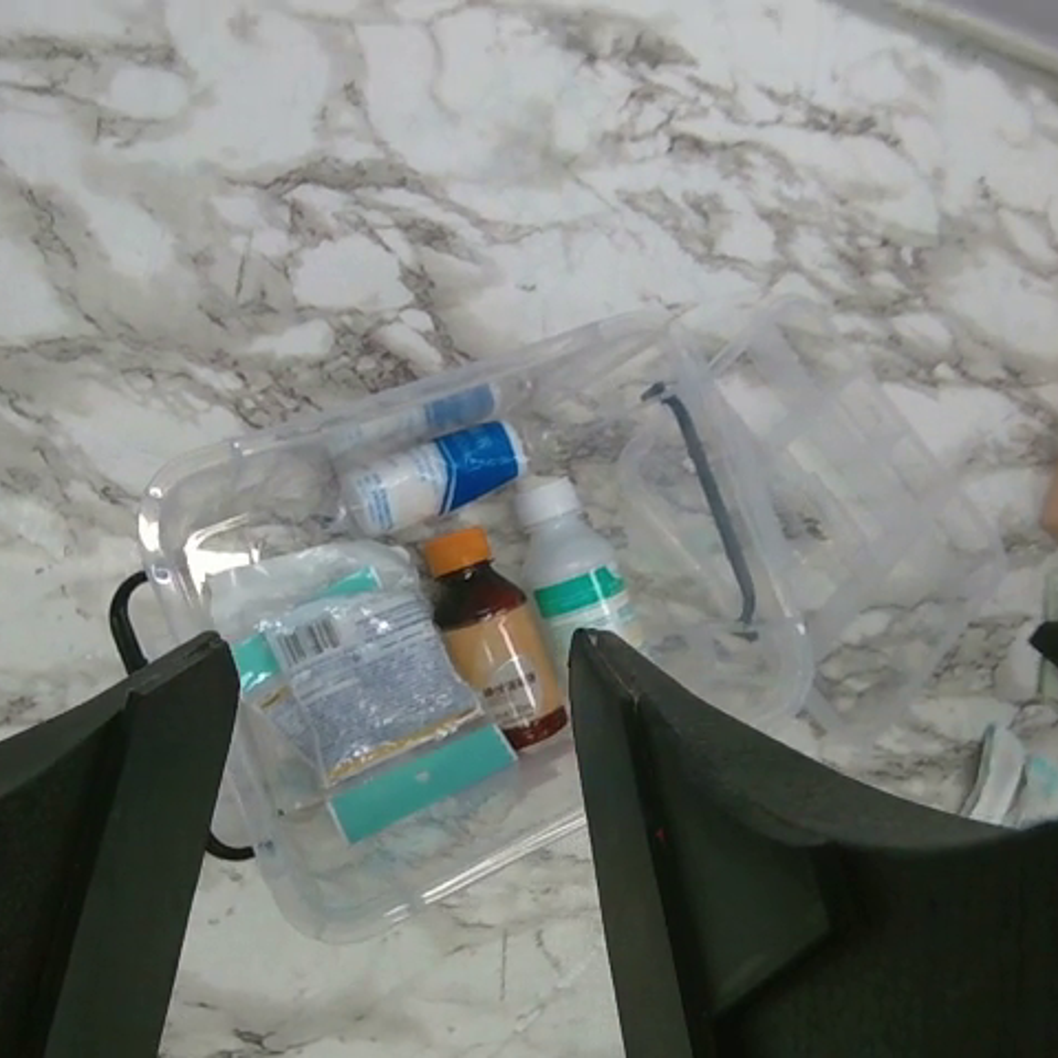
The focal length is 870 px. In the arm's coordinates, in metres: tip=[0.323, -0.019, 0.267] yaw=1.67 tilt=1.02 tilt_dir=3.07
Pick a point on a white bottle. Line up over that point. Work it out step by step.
White bottle: at (574, 583)
Going straight down, the gripper lands at: (278, 650)
Error right in the picture ≈ 0.130 m
Error up in the picture ≈ 0.029 m
Picture right, in the arm's axes = (cos(yaw), sin(yaw)) = (cos(1.67), sin(1.67)) = (-0.099, 0.995)
Picture up, in the arm's axes = (-sin(yaw), cos(yaw)) = (-0.995, -0.099)
Move = error right × picture right + error up × picture up = 0.130 × (-0.099, 0.995) + 0.029 × (-0.995, -0.099) = (-0.042, 0.126) m
Target = tip + move = (0.323, -0.019) + (-0.042, 0.126) = (0.281, 0.107) m
Length of the move = √((-0.042)² + 0.126²) = 0.133 m
Lined up before moving (within 0.02 m)? 0.133 ≥ 0.02, so no
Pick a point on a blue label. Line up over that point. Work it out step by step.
Blue label: at (481, 457)
Going straight down, the gripper lands at: (278, 650)
Error right in the picture ≈ 0.089 m
Error up in the picture ≈ 0.087 m
Picture right, in the arm's axes = (cos(yaw), sin(yaw)) = (cos(1.67), sin(1.67)) = (-0.099, 0.995)
Picture up, in the arm's axes = (-sin(yaw), cos(yaw)) = (-0.995, -0.099)
Move = error right × picture right + error up × picture up = 0.089 × (-0.099, 0.995) + 0.087 × (-0.995, -0.099) = (-0.095, 0.080) m
Target = tip + move = (0.323, -0.019) + (-0.095, 0.080) = (0.228, 0.061) m
Length of the move = √((-0.095)² + 0.080²) = 0.124 m
Lined up before moving (within 0.02 m)? 0.124 ≥ 0.02, so no
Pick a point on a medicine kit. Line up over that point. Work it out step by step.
Medicine kit: at (554, 463)
Going straight down, the gripper lands at: (278, 650)
Error right in the picture ≈ 0.139 m
Error up in the picture ≈ 0.094 m
Picture right, in the arm's axes = (cos(yaw), sin(yaw)) = (cos(1.67), sin(1.67)) = (-0.099, 0.995)
Picture up, in the arm's axes = (-sin(yaw), cos(yaw)) = (-0.995, -0.099)
Move = error right × picture right + error up × picture up = 0.139 × (-0.099, 0.995) + 0.094 × (-0.995, -0.099) = (-0.107, 0.129) m
Target = tip + move = (0.323, -0.019) + (-0.107, 0.129) = (0.216, 0.110) m
Length of the move = √((-0.107)² + 0.129²) = 0.168 m
Lined up before moving (within 0.02 m)? 0.168 ≥ 0.02, so no
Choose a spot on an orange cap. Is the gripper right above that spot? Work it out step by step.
Orange cap: at (461, 549)
Going straight down, the gripper lands at: (278, 650)
Error right in the picture ≈ 0.079 m
Error up in the picture ≈ 0.044 m
Picture right, in the arm's axes = (cos(yaw), sin(yaw)) = (cos(1.67), sin(1.67)) = (-0.099, 0.995)
Picture up, in the arm's axes = (-sin(yaw), cos(yaw)) = (-0.995, -0.099)
Move = error right × picture right + error up × picture up = 0.079 × (-0.099, 0.995) + 0.044 × (-0.995, -0.099) = (-0.052, 0.074) m
Target = tip + move = (0.323, -0.019) + (-0.052, 0.074) = (0.271, 0.055) m
Length of the move = √((-0.052)² + 0.074²) = 0.090 m
Lined up (within 0.02 m)? 0.090 ≥ 0.02, so no
